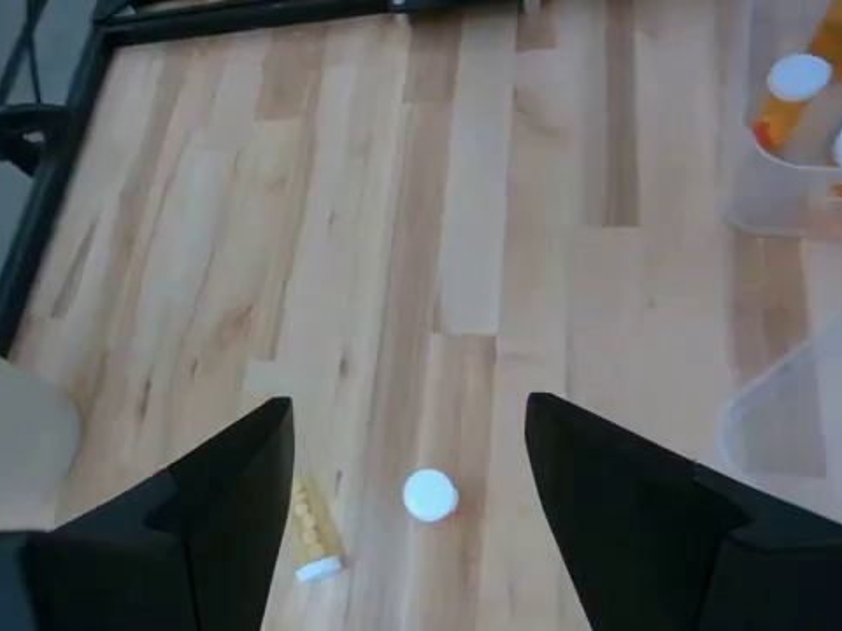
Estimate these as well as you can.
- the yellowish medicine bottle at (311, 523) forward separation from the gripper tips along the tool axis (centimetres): 20.3
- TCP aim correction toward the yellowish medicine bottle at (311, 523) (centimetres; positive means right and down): [-3.9, 19.2]
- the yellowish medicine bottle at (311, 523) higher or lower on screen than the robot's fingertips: lower
